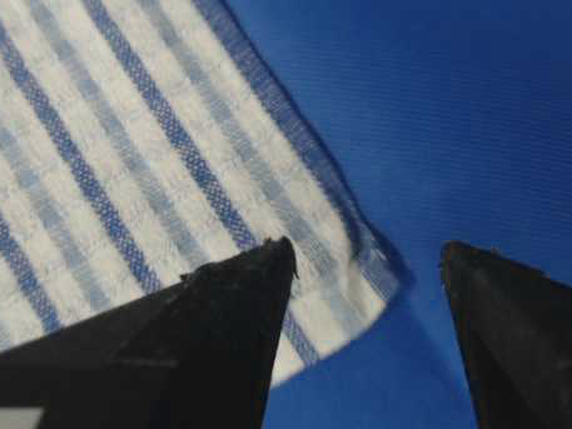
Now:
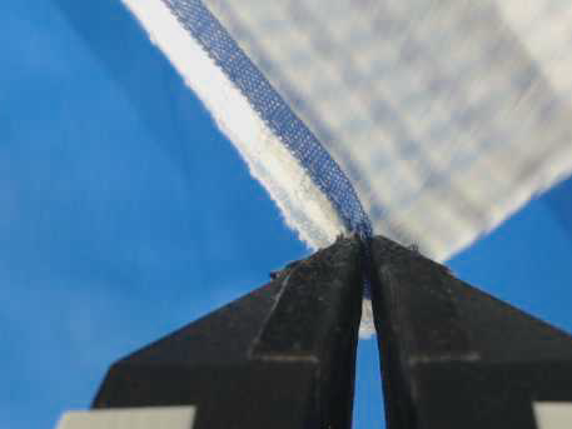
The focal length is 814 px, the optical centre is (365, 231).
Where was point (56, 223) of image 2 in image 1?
out of view
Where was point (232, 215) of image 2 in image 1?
out of view
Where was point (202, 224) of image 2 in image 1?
out of view
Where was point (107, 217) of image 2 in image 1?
out of view
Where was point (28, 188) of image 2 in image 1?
out of view
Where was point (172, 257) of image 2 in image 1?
out of view
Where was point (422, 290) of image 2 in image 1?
on the gripper
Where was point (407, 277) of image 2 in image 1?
on the gripper
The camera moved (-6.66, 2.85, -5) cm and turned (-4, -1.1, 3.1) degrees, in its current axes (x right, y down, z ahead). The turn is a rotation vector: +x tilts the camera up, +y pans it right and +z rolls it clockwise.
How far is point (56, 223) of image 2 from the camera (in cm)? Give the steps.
Same point in image 1: out of view, so can't triangulate
Depth ~ 27.3 cm
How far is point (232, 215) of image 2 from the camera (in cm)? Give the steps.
Same point in image 1: out of view, so can't triangulate
Depth ~ 27.0 cm
